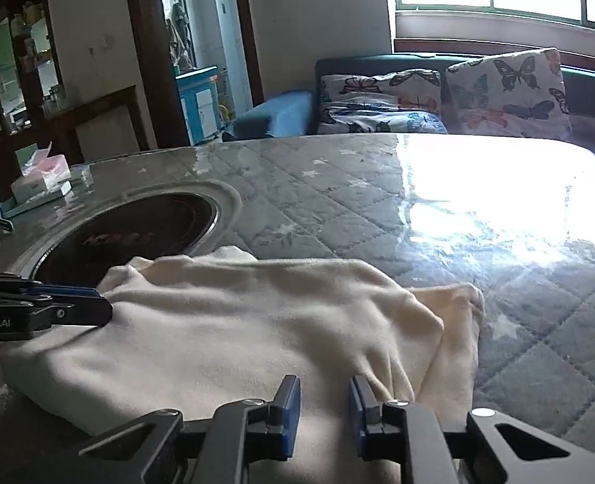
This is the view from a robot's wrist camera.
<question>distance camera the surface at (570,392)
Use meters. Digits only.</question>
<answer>0.152</answer>
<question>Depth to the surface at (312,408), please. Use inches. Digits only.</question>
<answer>5.7</answer>
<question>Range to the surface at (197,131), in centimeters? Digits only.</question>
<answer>324.2</answer>
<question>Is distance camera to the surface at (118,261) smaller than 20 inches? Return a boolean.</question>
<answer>true</answer>
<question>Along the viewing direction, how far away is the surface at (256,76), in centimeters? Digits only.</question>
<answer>213.5</answer>
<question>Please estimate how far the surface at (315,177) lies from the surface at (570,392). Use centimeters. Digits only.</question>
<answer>35.9</answer>
